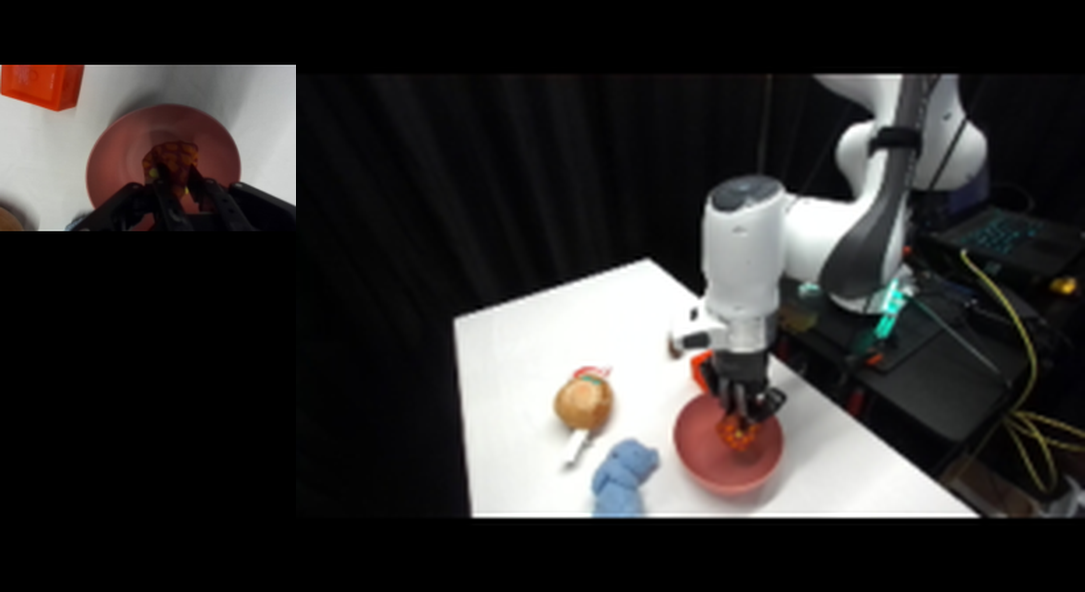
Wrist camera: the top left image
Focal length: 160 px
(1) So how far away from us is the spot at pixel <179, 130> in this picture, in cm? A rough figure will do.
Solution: The depth is 21 centimetres.
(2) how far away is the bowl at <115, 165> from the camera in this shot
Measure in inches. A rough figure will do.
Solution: Its depth is about 9 inches.
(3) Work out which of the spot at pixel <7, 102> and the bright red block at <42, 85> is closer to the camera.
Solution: That's the bright red block at <42, 85>.
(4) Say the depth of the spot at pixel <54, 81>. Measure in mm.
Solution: Close to 154 millimetres.
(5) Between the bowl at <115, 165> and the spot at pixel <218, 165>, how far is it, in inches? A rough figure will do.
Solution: They're about 5 inches apart.
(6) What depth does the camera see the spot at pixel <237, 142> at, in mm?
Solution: Looks like 235 millimetres.
